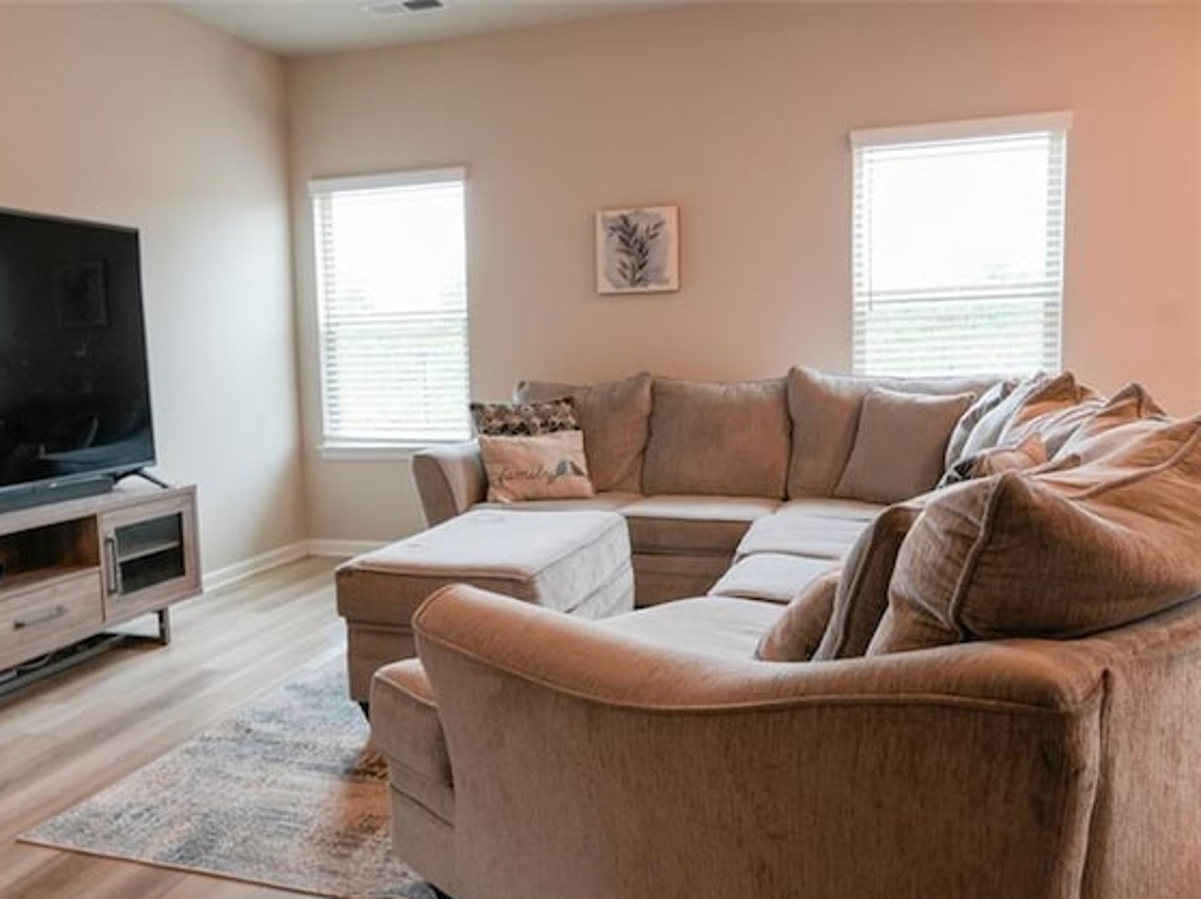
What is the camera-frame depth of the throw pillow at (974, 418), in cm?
327.4
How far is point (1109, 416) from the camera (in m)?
1.76
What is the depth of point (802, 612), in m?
1.40
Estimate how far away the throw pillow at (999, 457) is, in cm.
163.5
